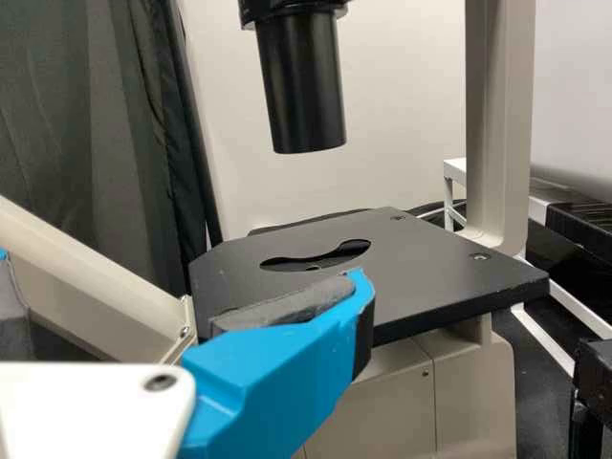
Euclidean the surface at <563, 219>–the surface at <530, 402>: 0.163 m.
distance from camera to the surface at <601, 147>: 0.333 m.
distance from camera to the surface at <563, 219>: 0.372 m.
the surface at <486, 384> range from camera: 0.274 m.
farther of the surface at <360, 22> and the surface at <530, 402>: The surface at <360, 22>.
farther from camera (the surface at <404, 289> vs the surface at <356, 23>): The surface at <356, 23>.
